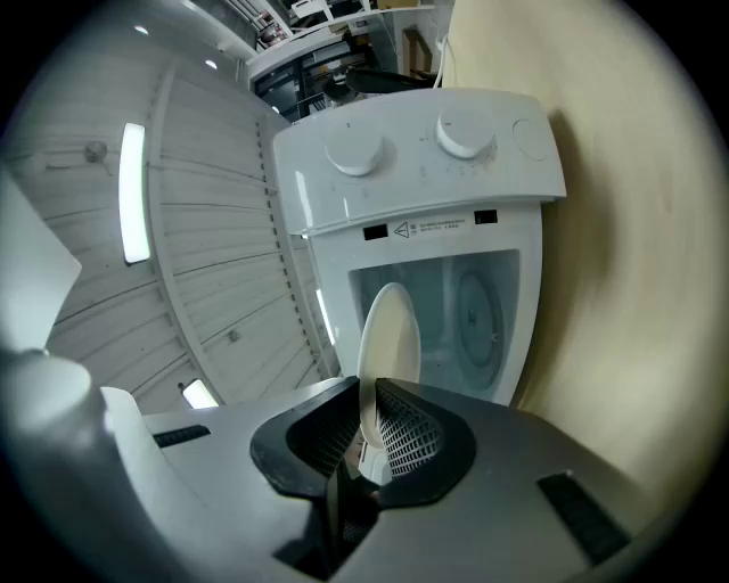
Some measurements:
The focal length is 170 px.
1. how far is the point at (228, 382) from the point at (262, 198) in real life
Use m. Number only.
2.71
2. Say the depth of the point at (286, 248). Use m. Number only.
2.78
3. Which is farther out, the point at (255, 288) or the point at (326, 246)?
point at (255, 288)
4. Using depth, how far is the point at (228, 199) from the point at (286, 248)? Use m. Number only.
1.21
5. Can you estimate how far the point at (255, 260) is from the point at (255, 288)? Use m. Number only.
0.42
6. camera to the point at (228, 382) distance pls
Use m. Number only.
1.49
7. Give me the range from the camera to the point at (262, 198). Use m. Number only.
2.38
8. Depth of the point at (228, 199) from the viewer? Use m. Number only.
1.75
